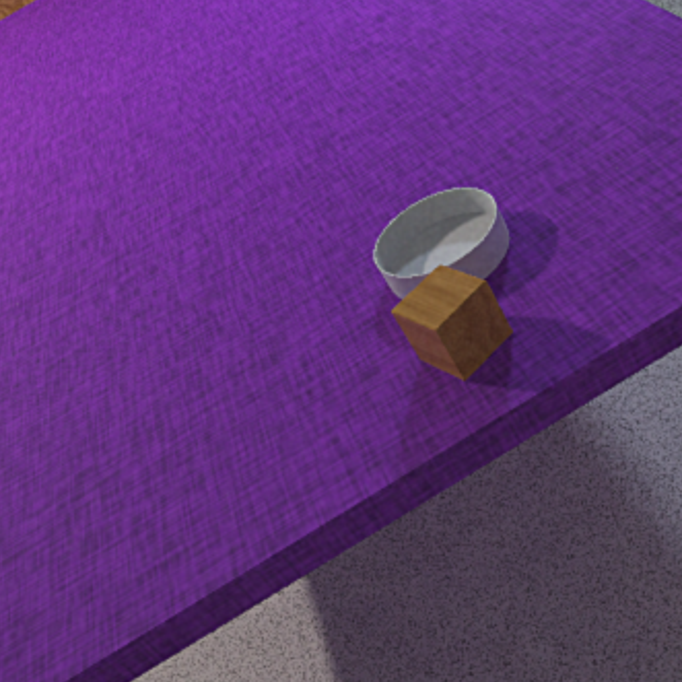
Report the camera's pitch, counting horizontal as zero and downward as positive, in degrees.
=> 34
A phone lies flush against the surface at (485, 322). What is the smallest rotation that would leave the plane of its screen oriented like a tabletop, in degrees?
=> 90
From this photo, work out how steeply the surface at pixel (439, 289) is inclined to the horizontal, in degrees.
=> 0
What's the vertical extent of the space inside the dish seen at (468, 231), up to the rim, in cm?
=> 2.5
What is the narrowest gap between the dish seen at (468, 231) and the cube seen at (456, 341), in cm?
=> 2.6
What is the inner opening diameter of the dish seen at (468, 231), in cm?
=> 10.3
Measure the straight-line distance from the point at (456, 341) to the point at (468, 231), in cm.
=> 16.5
